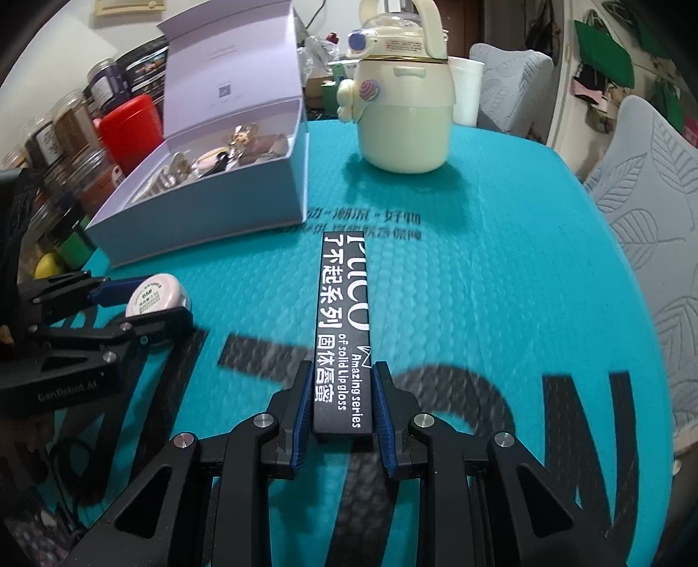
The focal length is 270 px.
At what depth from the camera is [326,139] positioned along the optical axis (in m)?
0.309

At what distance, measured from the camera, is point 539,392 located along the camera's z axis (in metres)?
0.110

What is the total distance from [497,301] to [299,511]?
0.158m

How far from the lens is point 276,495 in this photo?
0.096m

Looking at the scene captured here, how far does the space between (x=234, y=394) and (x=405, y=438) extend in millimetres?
94

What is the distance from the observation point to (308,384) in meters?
0.103

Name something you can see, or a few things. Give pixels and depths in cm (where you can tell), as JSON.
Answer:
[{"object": "compact", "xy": [157, 295], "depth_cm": 14.4}, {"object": "grey padded chair", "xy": [646, 183]}, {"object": "red canister", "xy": [127, 127]}, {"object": "long black lip-gloss box", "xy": [345, 323], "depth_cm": 12.4}]

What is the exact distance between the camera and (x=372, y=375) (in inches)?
4.36

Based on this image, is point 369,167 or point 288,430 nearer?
point 288,430

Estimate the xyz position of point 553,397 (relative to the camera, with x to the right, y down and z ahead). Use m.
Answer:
(0.116, 0.055, 0.107)

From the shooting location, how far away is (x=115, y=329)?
0.332 feet

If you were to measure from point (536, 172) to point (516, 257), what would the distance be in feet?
0.575

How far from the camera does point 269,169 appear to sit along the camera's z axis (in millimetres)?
164

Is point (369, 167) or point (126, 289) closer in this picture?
point (126, 289)

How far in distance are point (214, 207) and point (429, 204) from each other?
172mm

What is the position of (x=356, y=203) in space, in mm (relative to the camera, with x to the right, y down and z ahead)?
(10, -79, 214)

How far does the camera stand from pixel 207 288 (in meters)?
0.173

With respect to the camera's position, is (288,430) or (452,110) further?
(452,110)
